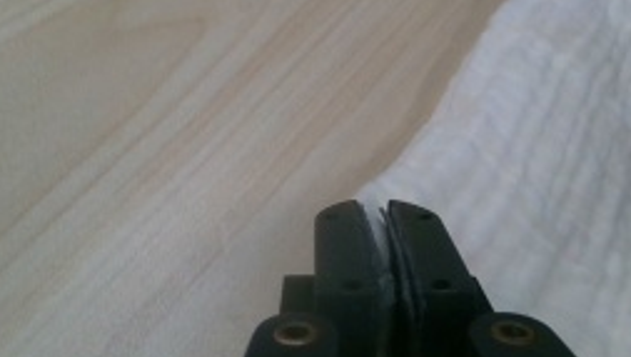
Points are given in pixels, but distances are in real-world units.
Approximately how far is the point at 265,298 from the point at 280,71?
0.065m

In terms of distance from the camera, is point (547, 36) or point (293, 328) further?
point (547, 36)

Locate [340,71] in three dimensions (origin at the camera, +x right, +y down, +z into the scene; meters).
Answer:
(0.007, -0.030, 0.156)

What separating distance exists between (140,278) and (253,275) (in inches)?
0.93

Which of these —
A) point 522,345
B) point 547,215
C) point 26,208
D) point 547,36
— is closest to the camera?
point 522,345

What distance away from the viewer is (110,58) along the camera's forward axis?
0.459ft

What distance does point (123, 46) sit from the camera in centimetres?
14.3

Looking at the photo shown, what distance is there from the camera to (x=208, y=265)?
0.118 meters

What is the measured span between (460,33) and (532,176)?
5.7 centimetres

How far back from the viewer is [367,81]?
0.515 ft

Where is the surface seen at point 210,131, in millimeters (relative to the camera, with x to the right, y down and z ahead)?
(-26, -12, 136)

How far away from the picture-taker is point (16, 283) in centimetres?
10.7

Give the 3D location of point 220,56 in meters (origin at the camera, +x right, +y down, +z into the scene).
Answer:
(-0.026, -0.033, 0.149)

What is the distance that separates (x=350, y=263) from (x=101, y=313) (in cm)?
5.6

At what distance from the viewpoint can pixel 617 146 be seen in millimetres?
162

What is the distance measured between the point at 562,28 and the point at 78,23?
0.486ft

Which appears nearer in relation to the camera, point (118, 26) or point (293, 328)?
point (293, 328)

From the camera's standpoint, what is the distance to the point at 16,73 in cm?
13.1

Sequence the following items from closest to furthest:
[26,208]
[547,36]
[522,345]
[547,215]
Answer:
[522,345]
[26,208]
[547,215]
[547,36]

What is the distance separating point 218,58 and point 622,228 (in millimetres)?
116

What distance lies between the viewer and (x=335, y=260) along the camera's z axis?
8.3 centimetres

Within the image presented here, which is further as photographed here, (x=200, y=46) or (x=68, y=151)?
(x=200, y=46)

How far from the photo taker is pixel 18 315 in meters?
0.104
